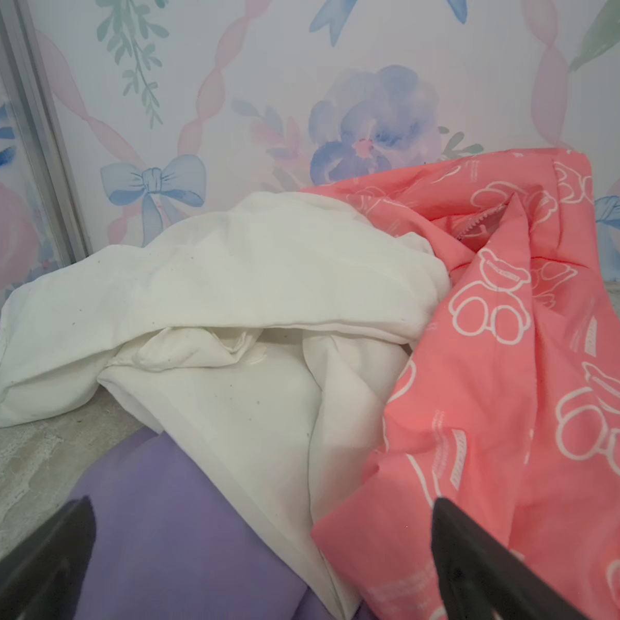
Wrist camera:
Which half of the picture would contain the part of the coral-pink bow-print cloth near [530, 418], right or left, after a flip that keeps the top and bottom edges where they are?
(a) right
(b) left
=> b
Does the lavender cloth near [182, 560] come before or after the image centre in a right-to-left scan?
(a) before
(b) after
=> b
